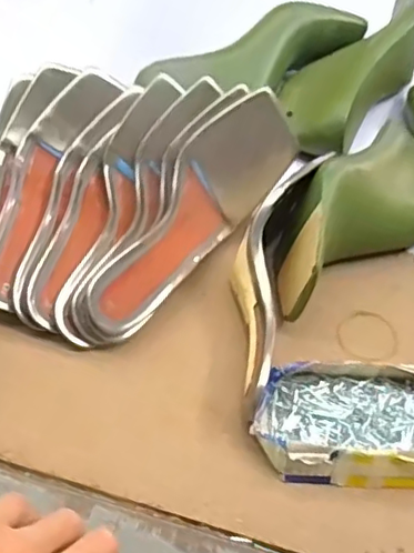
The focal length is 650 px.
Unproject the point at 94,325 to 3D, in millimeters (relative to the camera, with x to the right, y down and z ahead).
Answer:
(-79, 36, 453)

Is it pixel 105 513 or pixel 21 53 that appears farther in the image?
pixel 21 53

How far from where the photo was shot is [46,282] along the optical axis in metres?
0.47

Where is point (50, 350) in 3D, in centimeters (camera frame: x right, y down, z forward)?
(-11.5, 5.4, 46.4)

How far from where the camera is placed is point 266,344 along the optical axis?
0.43 m

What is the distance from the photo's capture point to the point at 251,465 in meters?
0.41

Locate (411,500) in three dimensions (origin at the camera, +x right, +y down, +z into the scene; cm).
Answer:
(12.9, 14.3, 41.0)

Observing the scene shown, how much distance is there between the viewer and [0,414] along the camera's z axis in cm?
42.5

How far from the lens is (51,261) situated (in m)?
0.48

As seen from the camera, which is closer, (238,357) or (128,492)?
(128,492)

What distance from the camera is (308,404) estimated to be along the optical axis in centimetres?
44.4

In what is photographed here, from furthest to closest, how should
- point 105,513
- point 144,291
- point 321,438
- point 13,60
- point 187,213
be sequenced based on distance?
point 13,60
point 187,213
point 144,291
point 321,438
point 105,513

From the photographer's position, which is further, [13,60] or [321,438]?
[13,60]

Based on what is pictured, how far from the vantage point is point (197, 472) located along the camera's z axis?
410mm

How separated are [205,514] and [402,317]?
225 mm

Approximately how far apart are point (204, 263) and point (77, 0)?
0.43 m

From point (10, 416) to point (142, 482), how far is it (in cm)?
10.3

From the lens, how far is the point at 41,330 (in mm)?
469

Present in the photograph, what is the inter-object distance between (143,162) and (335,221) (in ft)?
0.53

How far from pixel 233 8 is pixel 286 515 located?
64.4cm

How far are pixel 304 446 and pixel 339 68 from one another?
0.38 m

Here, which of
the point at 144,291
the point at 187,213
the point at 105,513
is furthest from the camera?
the point at 187,213

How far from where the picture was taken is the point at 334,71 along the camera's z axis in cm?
64.7
